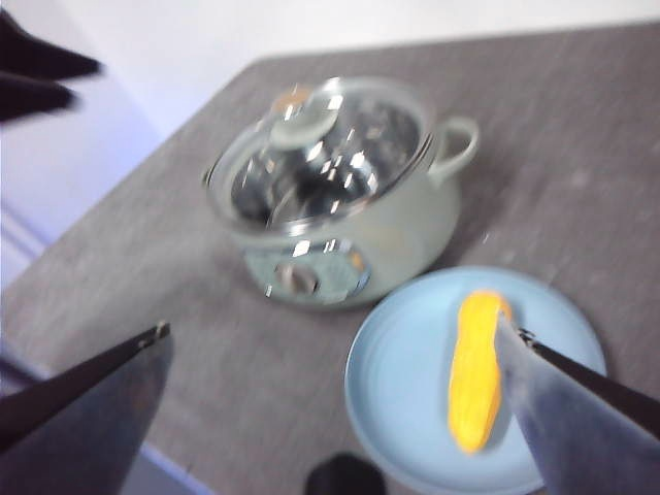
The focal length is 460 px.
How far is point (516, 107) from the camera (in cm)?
60.9
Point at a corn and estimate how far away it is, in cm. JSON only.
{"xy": [475, 371], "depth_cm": 35.4}
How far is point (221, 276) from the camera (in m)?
0.593
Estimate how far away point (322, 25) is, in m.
0.933
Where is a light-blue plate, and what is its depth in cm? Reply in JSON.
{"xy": [402, 351], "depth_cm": 42.4}
